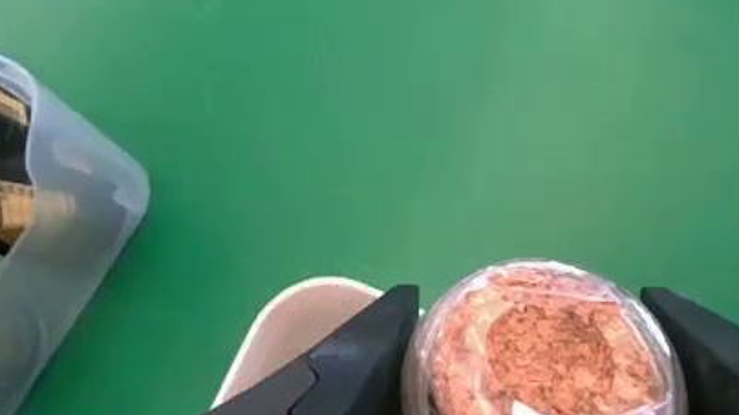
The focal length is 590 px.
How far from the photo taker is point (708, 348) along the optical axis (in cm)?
7.2

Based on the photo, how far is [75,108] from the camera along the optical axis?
319mm

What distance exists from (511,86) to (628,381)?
0.21 meters

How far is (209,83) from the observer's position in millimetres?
306

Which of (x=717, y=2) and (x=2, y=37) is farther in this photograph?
(x=2, y=37)

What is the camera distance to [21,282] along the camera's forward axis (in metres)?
0.24

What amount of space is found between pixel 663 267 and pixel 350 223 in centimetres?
13.5

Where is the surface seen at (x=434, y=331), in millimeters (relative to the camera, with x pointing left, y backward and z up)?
(-9, -81, -17)

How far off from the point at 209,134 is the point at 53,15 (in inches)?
4.69

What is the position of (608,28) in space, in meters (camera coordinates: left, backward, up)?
(-0.112, -0.265, 0.084)

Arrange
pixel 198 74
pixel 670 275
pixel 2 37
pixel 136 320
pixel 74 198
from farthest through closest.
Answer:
pixel 2 37 > pixel 198 74 > pixel 136 320 > pixel 74 198 > pixel 670 275

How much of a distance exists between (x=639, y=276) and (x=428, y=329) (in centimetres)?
18.1

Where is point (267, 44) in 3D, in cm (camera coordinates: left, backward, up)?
(4.9, -30.5, 8.1)

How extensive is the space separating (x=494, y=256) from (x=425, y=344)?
0.570 feet

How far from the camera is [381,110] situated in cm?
28.0

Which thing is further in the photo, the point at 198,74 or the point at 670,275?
the point at 198,74

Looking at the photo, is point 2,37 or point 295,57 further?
point 2,37

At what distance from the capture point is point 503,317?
7.8 cm

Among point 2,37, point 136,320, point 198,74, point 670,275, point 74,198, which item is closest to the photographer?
point 670,275

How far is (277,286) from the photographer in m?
0.27

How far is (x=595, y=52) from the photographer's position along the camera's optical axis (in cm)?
26.3

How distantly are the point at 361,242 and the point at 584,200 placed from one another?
0.324ft

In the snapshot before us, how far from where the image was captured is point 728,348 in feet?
0.23
